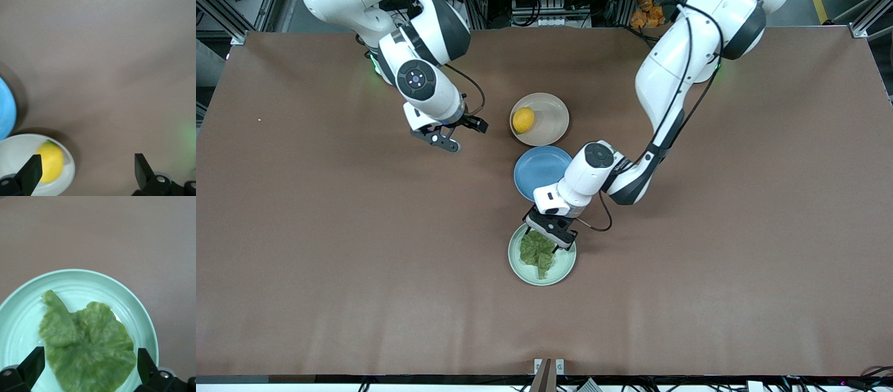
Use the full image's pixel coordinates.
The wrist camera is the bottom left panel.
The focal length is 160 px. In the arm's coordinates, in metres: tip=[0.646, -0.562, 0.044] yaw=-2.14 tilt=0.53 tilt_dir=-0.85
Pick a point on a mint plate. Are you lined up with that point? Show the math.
Mint plate: pixel (132, 306)
Where the gripper would land: (88, 357)
Gap right in the picture ≈ 0.067 m
Gap up in the picture ≈ 0.072 m
Picture right, in the arm's axes = (cos(yaw), sin(yaw)) = (cos(-2.14), sin(-2.14)) = (-0.539, -0.842)
Picture up, in the arm's axes = (-sin(yaw), cos(yaw)) = (0.842, -0.539)
Move = gap right * picture right + gap up * picture up = 0.067 * (-0.539, -0.842) + 0.072 * (0.842, -0.539) = (0.025, -0.095) m
New position = tip + move = (0.646, -0.562) + (0.025, -0.095) = (0.671, -0.657) m
Length of the move = sqrt(0.025^2 + (-0.095)^2) = 0.098 m
Lined up (within 0.02 m)? 0.098 >= 0.02, so no
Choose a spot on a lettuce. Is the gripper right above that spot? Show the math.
Lettuce: pixel (86, 343)
Where the gripper would land: (88, 357)
Gap right in the picture ≈ -0.003 m
Gap up in the picture ≈ 0.017 m
Picture right, in the arm's axes = (cos(yaw), sin(yaw)) = (cos(-2.14), sin(-2.14)) = (-0.539, -0.842)
Picture up, in the arm's axes = (-sin(yaw), cos(yaw)) = (0.842, -0.539)
Move = gap right * picture right + gap up * picture up = -0.003 * (-0.539, -0.842) + 0.017 * (0.842, -0.539) = (0.016, -0.007) m
New position = tip + move = (0.646, -0.562) + (0.016, -0.007) = (0.662, -0.569) m
Length of the move = sqrt(0.016^2 + (-0.007)^2) = 0.017 m
Lined up (within 0.02 m)? 0.017 < 0.02, so yes
